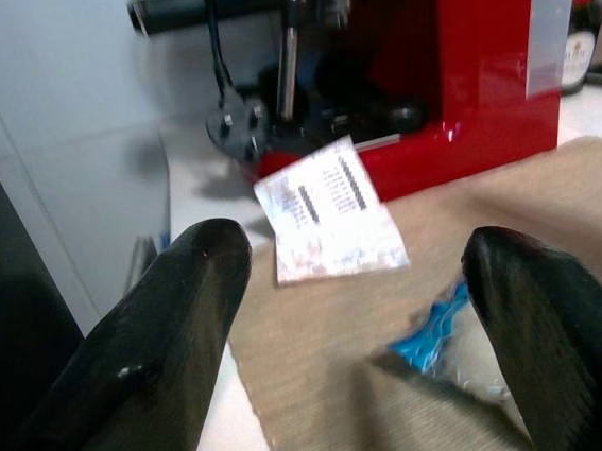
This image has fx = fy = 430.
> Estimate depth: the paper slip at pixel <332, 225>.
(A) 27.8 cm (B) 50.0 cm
(A) 27.8 cm
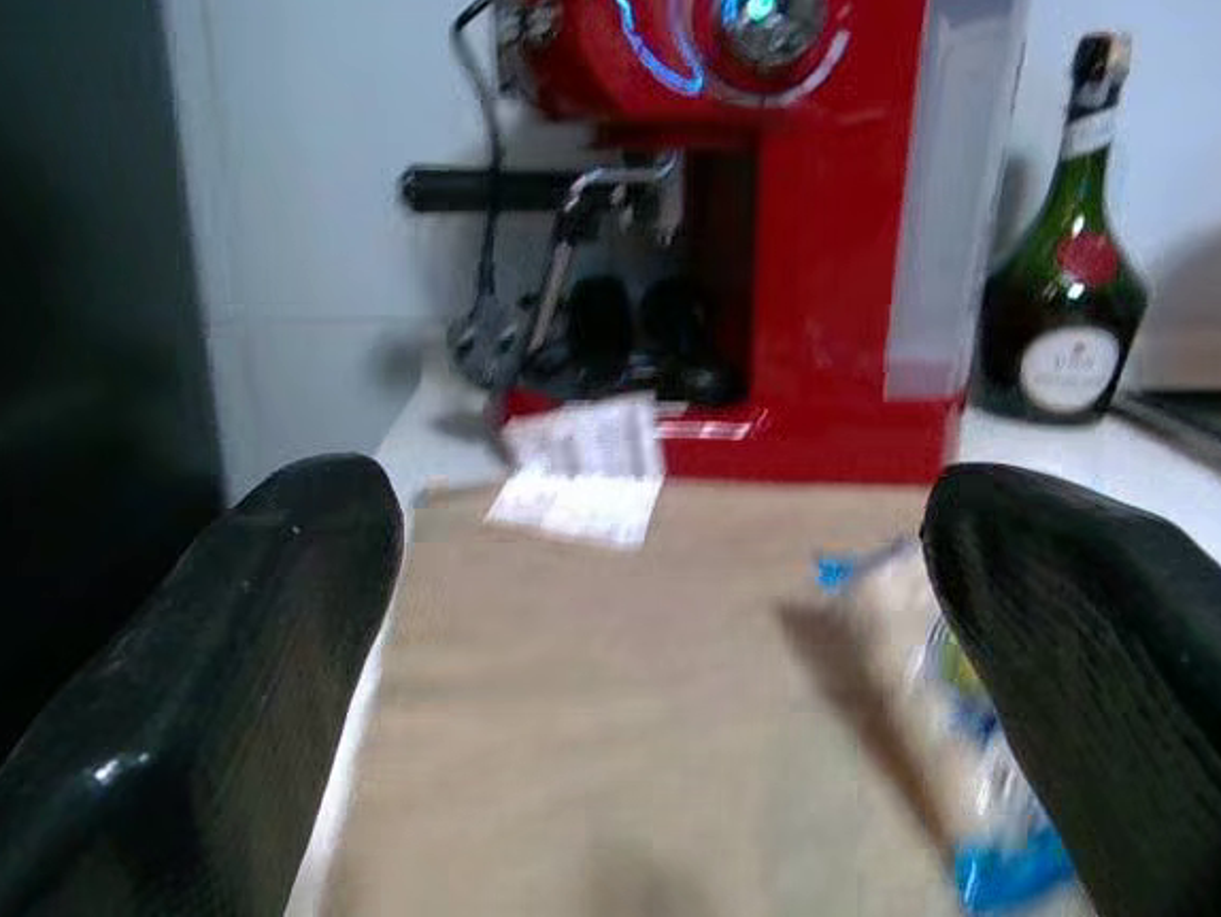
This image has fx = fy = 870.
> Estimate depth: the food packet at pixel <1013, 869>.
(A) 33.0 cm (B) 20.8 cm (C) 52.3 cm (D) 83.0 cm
(B) 20.8 cm
